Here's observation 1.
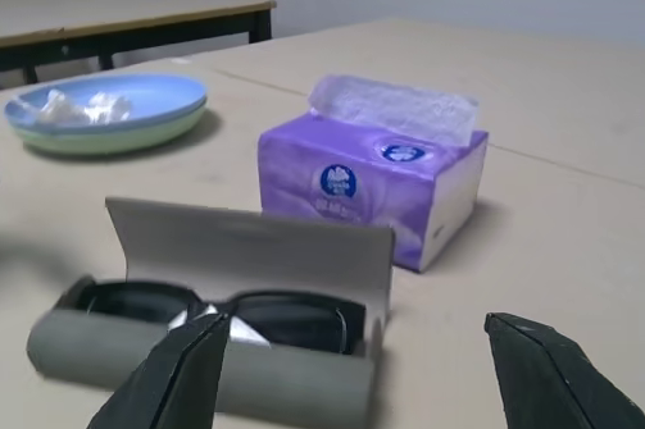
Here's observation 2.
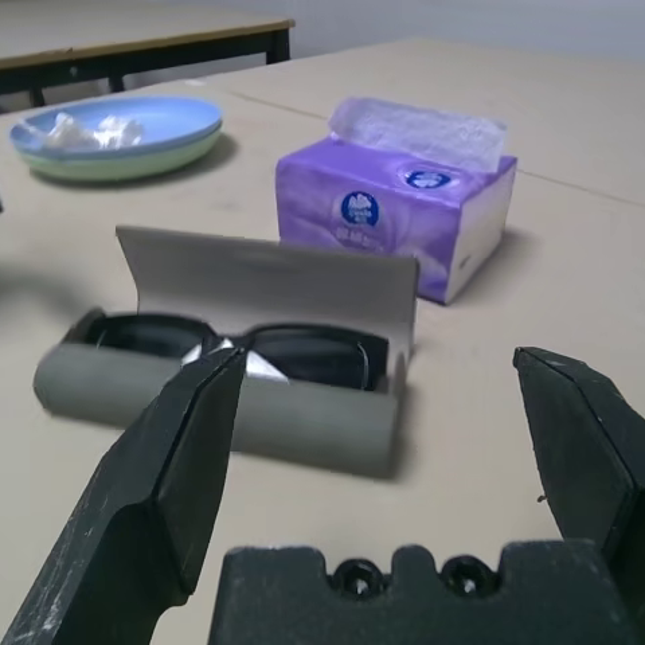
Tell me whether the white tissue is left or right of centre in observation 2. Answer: right
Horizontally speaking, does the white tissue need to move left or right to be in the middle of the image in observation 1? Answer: left
